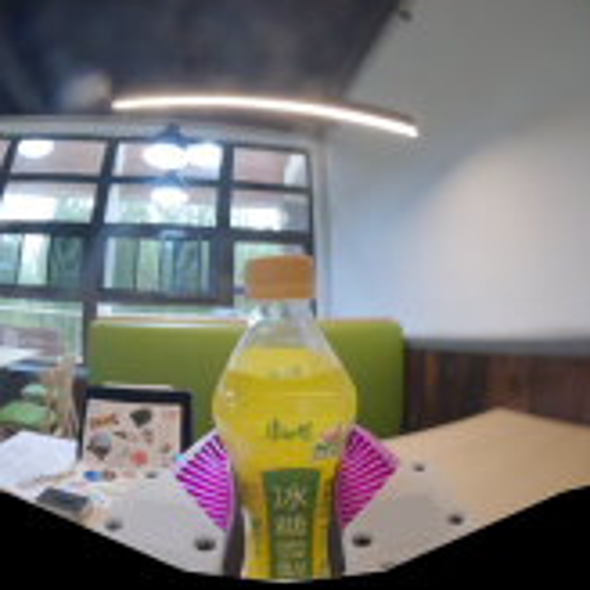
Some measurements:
distance the table near (530, 455) to the bottle near (286, 419)	0.6 meters
distance the surface at (386, 350) to the surface at (178, 196)	2.2 meters
distance the surface at (102, 447) to the surface at (41, 357)	2.1 meters
distance the surface at (429, 77) to the surface at (393, 80)	0.4 meters
